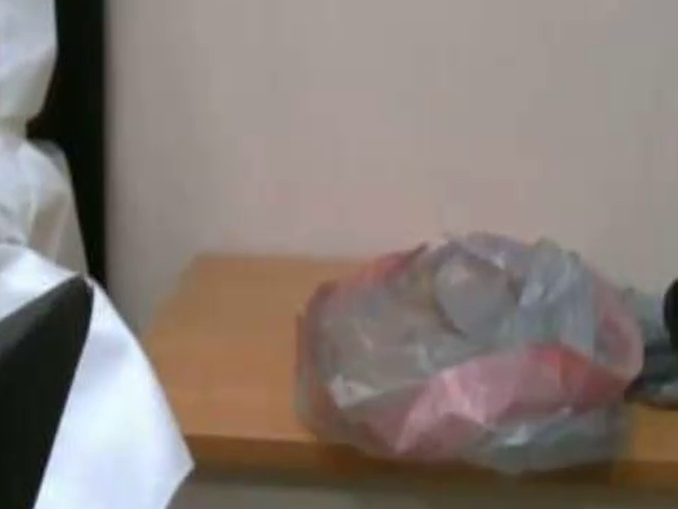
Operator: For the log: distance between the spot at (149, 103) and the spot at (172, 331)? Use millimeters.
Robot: ~243 millimeters.
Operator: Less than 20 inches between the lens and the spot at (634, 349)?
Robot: Yes.
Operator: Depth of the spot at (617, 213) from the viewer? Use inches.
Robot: ~27.8 inches.
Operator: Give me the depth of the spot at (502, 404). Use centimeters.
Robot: ~29.7 centimeters.
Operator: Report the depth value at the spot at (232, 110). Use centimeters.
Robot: ~69.3 centimeters.
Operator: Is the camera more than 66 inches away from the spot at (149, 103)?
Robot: No.
